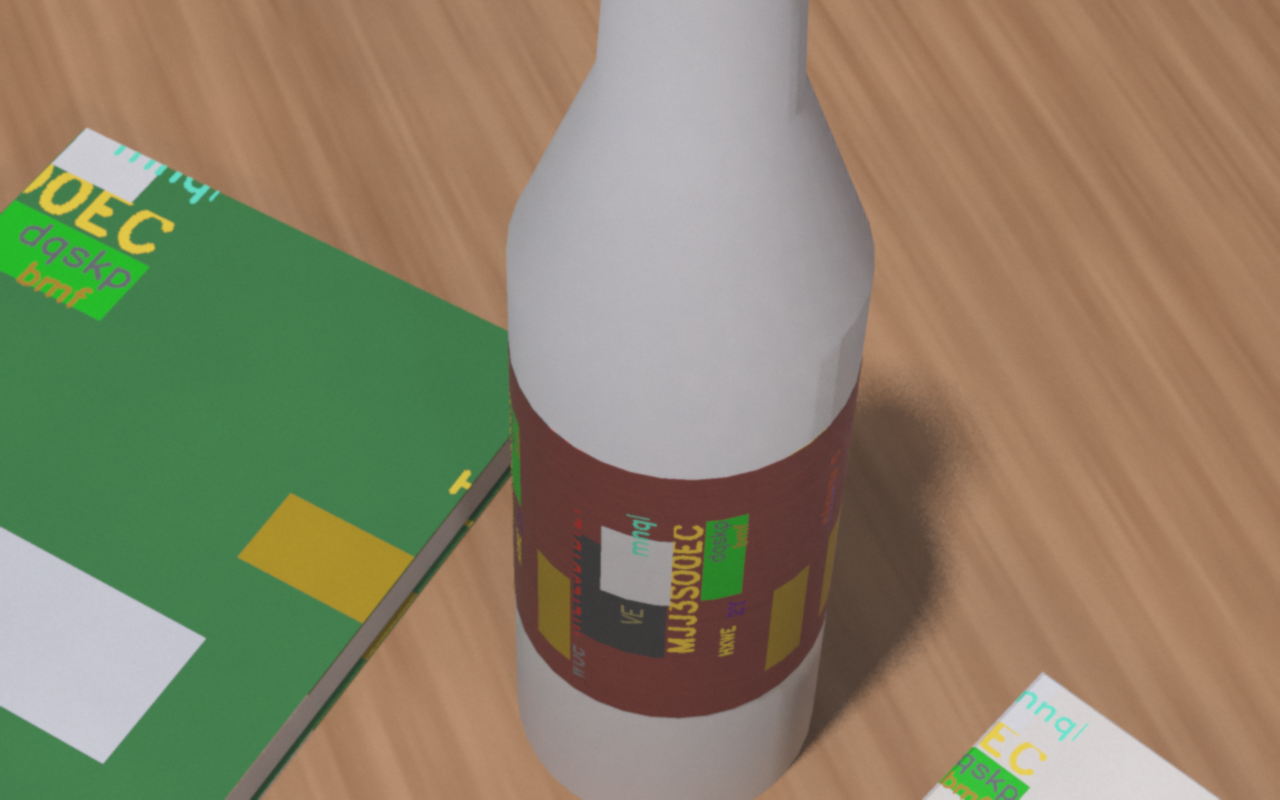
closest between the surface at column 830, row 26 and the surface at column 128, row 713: the surface at column 128, row 713
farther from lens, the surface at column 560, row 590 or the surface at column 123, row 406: the surface at column 123, row 406
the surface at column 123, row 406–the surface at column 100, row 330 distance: 2.2 centimeters
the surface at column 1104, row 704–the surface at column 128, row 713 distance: 19.5 centimeters
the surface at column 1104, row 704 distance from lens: 55.0 centimeters
